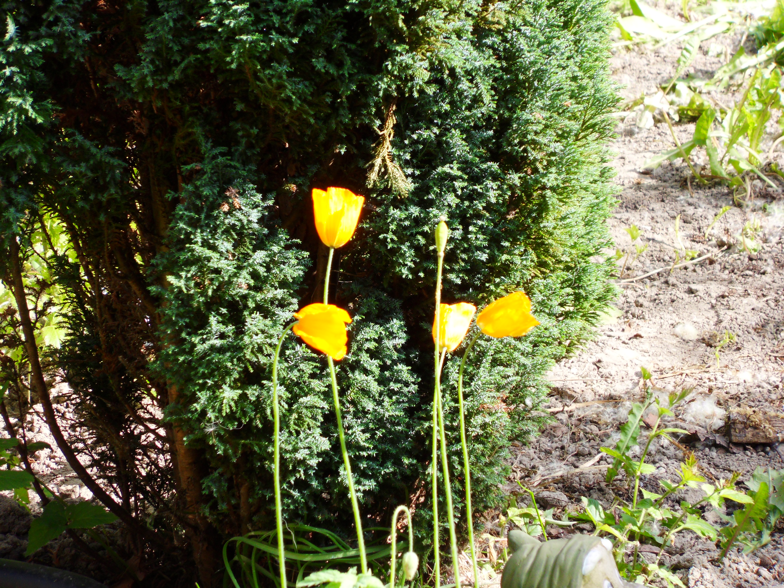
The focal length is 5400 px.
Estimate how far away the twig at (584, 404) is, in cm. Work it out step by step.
Endpoints: (549, 413), (621, 399)
Real size ≈ 5.8 cm
Apparent size = √((621 − 549)² + (413 − 399)²) = 73 px
Depth = focal length × real size / apparent size = 5400 × 5.8 / 73 = 429.0 cm
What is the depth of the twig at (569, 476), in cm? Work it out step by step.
Endpoints: (539, 481), (610, 467)
Real size ≈ 5.6 cm
Apparent size = √((610 − 539)² + (481 − 467)²) = 72 px
Depth = focal length × real size / apparent size = 5400 × 5.6 / 72 = 420.0 cm
